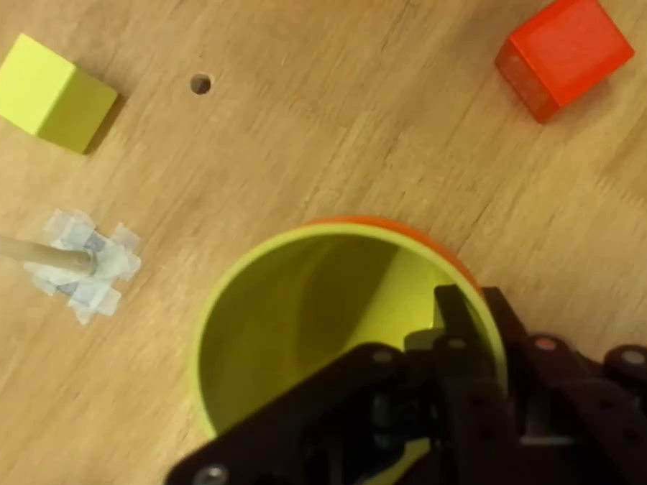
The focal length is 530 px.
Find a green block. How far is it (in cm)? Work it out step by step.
Location: (44, 95)
Edges: (28, 132), (69, 63)
Size in the image = sqrt((69 - 28)^2 + (132 - 63)^2) = 80 px
Actual size ≈ 3.3 cm
Distance = focal length * actual size / size in the image = 530 * 3.3 / 80 = 21.9 cm
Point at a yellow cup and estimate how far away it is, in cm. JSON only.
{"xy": [265, 343], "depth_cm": 18.2}
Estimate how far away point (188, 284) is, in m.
0.244
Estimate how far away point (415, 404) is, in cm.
12.2
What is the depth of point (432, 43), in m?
0.239
